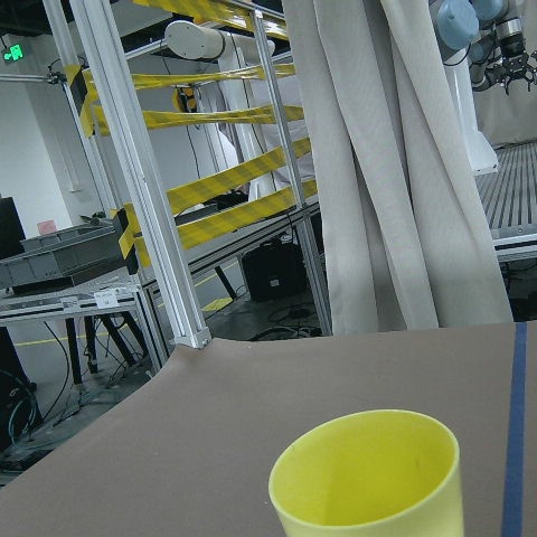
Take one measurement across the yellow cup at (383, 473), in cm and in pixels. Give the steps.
Actual span ≈ 7.5 cm
Edge pixels: (271, 473), (459, 473)
Apparent span = 459 − 271 = 188 px
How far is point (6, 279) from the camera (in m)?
1.872
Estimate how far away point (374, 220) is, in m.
1.102
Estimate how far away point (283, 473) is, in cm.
21.8
